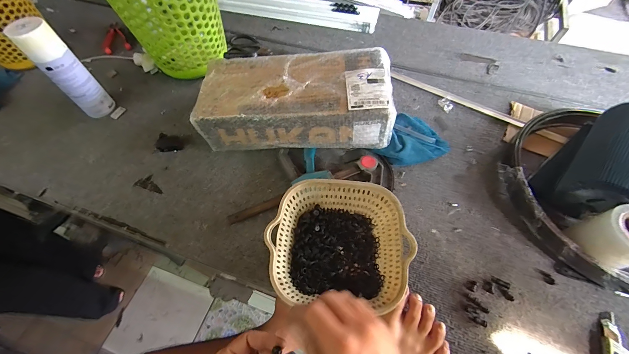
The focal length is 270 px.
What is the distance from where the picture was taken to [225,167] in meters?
0.573

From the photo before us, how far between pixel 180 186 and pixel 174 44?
32.9cm

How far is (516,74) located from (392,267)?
2.189ft

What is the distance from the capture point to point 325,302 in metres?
0.271

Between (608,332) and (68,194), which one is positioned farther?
(68,194)

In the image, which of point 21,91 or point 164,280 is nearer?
point 21,91

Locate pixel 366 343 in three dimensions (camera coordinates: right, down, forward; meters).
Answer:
(0.044, 0.141, 0.229)

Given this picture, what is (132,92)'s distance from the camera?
695 mm

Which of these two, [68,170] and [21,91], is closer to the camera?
[68,170]

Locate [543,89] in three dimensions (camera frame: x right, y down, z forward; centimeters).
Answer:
(58.7, -22.4, 69.0)

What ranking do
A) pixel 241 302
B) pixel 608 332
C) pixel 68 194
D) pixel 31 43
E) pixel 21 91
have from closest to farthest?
pixel 608 332 → pixel 31 43 → pixel 68 194 → pixel 21 91 → pixel 241 302

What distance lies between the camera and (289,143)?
532mm

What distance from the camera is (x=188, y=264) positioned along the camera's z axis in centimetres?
155.0

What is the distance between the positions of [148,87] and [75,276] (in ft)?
3.976

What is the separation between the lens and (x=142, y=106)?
0.665 m

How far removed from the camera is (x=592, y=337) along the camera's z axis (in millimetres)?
408

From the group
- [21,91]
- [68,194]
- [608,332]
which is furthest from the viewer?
[21,91]

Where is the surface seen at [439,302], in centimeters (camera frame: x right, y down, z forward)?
(20.0, 19.9, 42.8)

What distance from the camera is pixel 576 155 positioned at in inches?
20.36

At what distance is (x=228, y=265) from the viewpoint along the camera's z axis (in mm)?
468

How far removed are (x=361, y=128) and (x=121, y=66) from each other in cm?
70.8

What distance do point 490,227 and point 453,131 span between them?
226mm

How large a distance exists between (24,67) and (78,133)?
0.330m
